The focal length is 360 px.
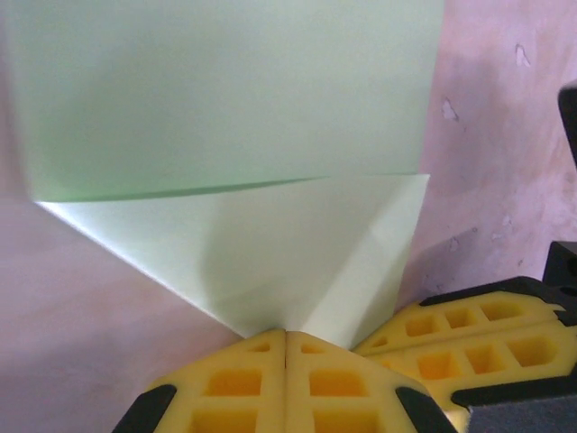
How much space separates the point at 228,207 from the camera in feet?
0.244

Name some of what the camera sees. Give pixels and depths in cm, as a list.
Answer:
- paper (225, 90): 6.9 cm

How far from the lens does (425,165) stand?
11.7cm

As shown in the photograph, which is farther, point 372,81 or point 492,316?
point 492,316

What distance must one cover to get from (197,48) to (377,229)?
7.1 cm

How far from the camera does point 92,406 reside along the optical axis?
2.67 inches

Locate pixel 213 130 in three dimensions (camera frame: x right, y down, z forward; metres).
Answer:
(-0.013, -0.017, 0.069)

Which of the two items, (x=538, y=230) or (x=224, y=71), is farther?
(x=538, y=230)

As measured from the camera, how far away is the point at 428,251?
131 millimetres

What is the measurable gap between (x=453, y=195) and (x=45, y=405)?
0.135 metres

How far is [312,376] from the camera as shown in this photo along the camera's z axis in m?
0.070

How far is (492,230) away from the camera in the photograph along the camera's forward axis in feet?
0.534

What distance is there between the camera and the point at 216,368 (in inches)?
2.80

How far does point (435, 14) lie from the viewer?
0.331 ft

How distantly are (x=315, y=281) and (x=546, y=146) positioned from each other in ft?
0.523

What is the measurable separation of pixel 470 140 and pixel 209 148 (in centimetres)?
10.4

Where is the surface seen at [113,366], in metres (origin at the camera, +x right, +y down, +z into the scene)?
(-0.033, 0.029, 0.069)

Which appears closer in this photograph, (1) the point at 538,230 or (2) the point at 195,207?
(2) the point at 195,207
